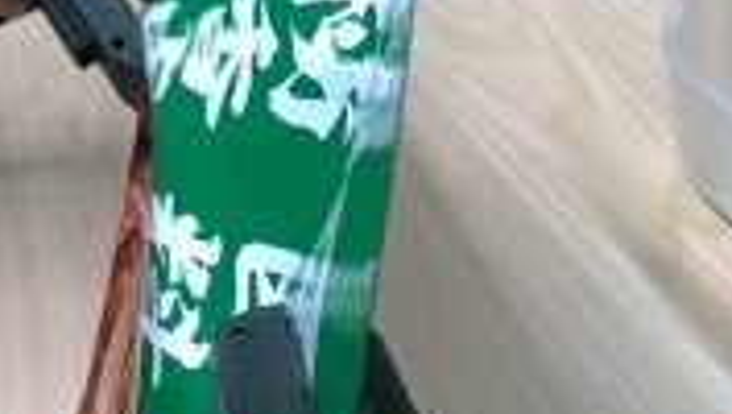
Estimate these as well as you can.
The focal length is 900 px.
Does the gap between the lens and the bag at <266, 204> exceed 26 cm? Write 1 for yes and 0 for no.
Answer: 0
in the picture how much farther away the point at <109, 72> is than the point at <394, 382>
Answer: 10.1 cm.
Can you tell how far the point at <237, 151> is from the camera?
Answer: 12.4 cm.
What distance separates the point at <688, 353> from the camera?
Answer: 25.5 cm.
